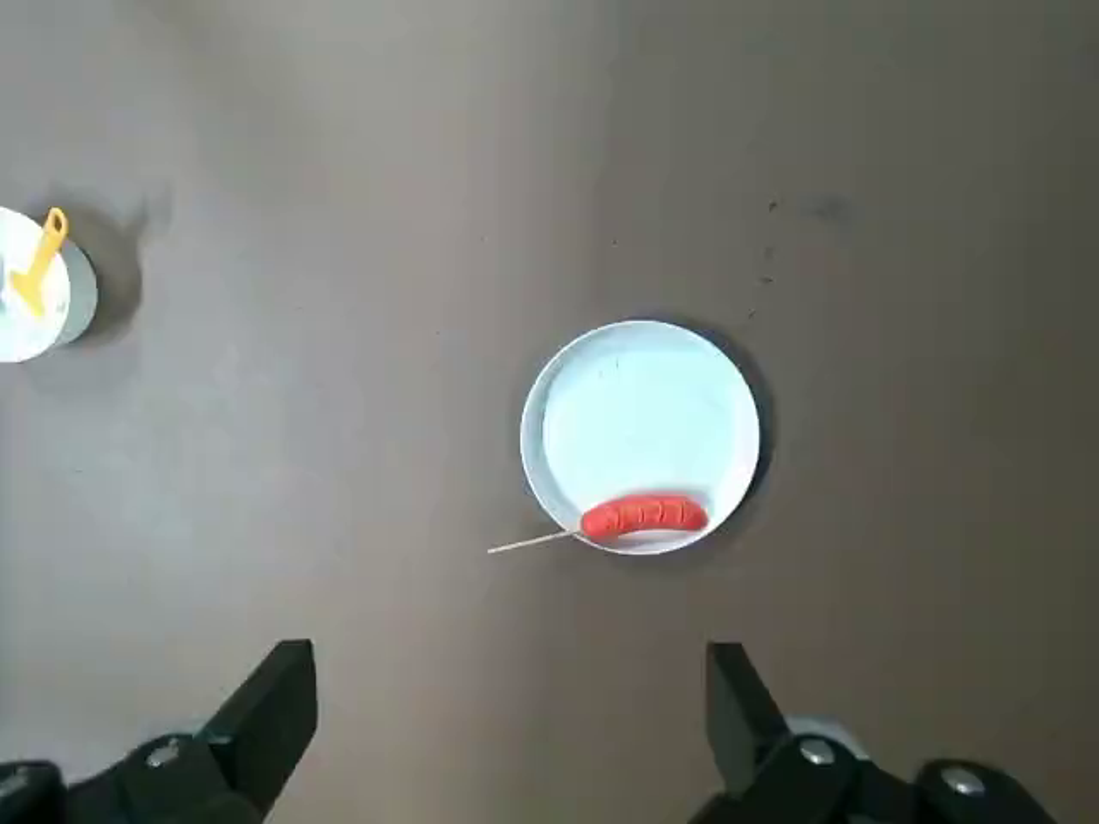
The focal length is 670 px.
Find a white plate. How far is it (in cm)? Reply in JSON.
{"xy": [639, 407], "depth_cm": 52.6}
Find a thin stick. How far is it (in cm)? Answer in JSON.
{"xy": [567, 533], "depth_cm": 53.7}
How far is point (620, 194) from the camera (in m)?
0.51
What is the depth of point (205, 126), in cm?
52.7
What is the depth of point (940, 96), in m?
0.48
